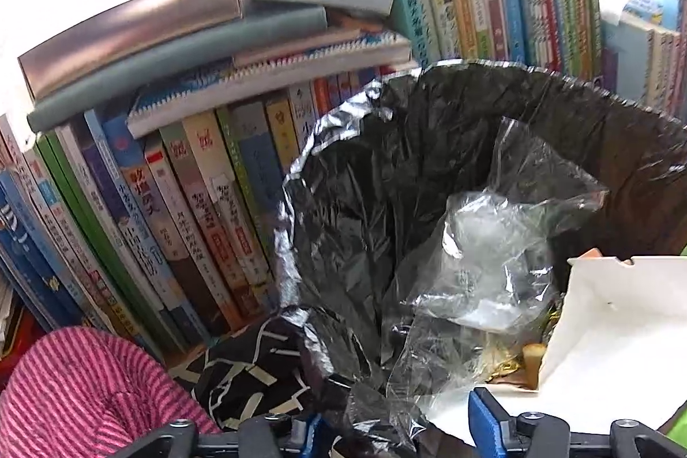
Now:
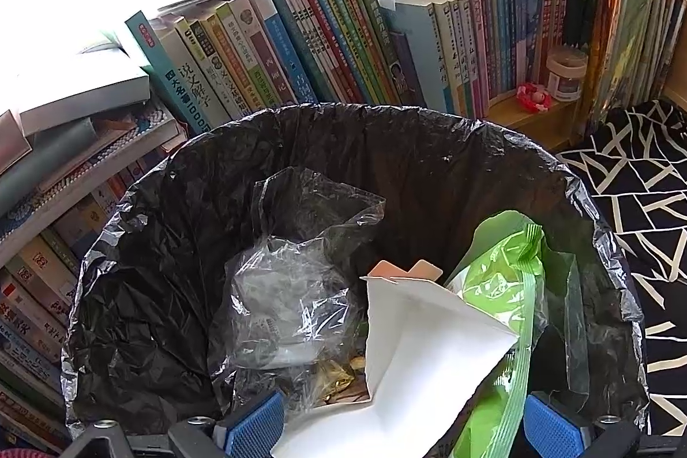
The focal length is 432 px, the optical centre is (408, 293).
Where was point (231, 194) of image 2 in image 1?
[463, 133]
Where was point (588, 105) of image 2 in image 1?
out of view
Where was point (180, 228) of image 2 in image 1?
[414, 142]
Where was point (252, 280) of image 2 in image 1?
[470, 225]
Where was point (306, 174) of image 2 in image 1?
[536, 141]
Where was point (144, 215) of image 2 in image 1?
[389, 110]
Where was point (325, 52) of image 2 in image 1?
[545, 43]
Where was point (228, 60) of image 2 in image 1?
[462, 15]
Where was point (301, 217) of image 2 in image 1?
[519, 183]
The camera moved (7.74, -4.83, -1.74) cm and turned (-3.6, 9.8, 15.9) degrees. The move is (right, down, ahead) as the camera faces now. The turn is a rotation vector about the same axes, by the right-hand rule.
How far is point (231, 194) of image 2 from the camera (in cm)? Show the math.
Same point in image 1: (463, 133)
Lens distortion: too large to triangulate
Depth ≈ 25.9 cm
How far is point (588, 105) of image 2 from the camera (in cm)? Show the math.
Same point in image 1: out of view, so can't triangulate
Depth ≈ 54.0 cm
